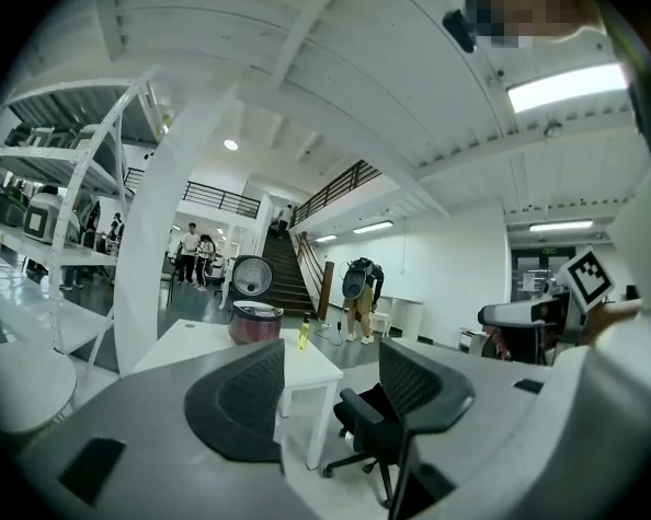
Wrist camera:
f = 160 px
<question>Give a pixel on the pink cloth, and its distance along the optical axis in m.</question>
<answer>No pink cloth in this image.</answer>
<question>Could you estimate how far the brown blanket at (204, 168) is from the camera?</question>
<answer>Not in this picture.</answer>
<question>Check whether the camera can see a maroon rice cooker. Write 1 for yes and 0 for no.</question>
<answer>1</answer>
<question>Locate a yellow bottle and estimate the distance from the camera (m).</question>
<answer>(305, 334), 0.85 m</answer>
